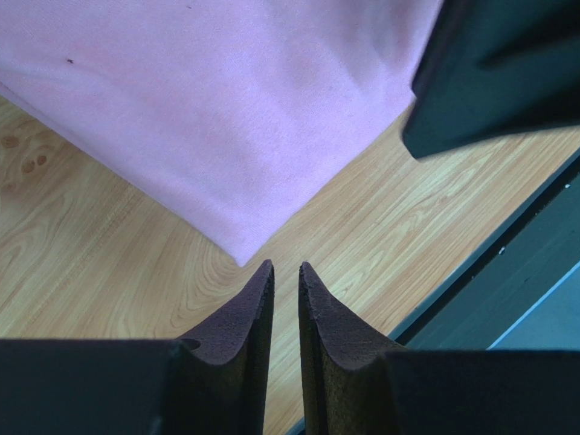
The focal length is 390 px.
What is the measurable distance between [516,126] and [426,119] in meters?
0.024

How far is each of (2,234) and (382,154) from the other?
182mm

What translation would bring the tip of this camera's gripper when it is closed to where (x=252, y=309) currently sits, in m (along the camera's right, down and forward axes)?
(-0.008, 0.002, -0.054)

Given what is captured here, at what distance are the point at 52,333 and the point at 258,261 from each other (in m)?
0.107

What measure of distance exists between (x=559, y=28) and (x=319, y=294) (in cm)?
8.5

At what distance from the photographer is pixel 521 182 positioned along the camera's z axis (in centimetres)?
28.5

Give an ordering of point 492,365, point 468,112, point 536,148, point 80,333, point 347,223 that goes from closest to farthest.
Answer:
point 492,365 < point 468,112 < point 80,333 < point 347,223 < point 536,148

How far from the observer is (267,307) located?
0.101 meters

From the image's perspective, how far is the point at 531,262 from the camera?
0.347 meters

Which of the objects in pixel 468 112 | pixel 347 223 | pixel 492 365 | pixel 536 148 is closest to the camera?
pixel 492 365

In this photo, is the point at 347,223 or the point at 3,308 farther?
the point at 347,223

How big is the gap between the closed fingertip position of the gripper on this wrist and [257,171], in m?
0.046

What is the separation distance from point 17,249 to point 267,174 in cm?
10.9

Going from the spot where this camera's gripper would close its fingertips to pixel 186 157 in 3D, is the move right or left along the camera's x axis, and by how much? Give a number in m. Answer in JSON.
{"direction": "left", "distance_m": 0.038}

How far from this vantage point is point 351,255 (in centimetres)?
24.8

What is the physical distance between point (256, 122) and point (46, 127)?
0.077 metres

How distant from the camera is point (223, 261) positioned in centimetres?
20.7

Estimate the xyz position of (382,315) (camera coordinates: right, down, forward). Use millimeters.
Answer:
(70, 74, 297)

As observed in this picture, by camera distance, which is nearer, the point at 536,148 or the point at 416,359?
the point at 416,359

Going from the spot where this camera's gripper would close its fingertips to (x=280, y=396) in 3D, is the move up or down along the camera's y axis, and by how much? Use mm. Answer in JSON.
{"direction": "down", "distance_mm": 116}

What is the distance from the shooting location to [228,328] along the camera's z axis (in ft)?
0.272

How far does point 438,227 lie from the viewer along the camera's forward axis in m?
0.271

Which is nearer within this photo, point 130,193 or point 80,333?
point 130,193

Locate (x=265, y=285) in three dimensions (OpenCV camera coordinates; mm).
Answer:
(-7, 20, 115)

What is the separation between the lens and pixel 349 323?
0.087m

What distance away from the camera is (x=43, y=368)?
0.031 meters

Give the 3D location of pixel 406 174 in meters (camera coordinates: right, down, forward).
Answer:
(0.069, -0.025, 0.232)
